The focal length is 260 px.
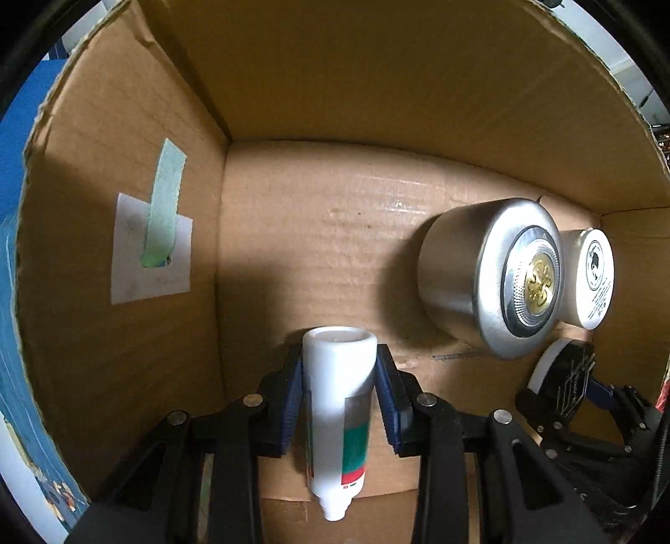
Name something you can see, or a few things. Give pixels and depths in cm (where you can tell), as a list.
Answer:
- silver jar (460, 268): 8.7 cm
- gold emblem (539, 284): 8.2 cm
- cardboard box (318, 234): 12.5 cm
- white Purifying Cream jar (588, 278)

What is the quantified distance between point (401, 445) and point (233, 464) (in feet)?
0.160

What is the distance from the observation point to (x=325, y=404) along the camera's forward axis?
0.098m

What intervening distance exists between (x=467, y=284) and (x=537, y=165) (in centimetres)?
10.7

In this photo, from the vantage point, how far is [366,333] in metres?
0.112

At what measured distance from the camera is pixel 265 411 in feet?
0.246

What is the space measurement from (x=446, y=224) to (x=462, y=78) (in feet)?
0.207

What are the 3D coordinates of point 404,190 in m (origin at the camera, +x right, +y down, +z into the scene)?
(0.035, -0.049, 0.126)

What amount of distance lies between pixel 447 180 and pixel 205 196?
127 mm

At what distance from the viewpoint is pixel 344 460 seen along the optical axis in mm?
99

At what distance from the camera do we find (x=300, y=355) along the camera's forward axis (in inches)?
4.43

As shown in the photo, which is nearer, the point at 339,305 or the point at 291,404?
the point at 291,404

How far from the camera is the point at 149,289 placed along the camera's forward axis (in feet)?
0.232

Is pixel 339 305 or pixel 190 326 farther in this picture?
pixel 339 305

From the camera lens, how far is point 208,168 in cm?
10.1

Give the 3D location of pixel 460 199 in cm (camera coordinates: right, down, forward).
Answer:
(7.0, -4.8, 12.9)

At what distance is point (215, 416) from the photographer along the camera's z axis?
0.073m
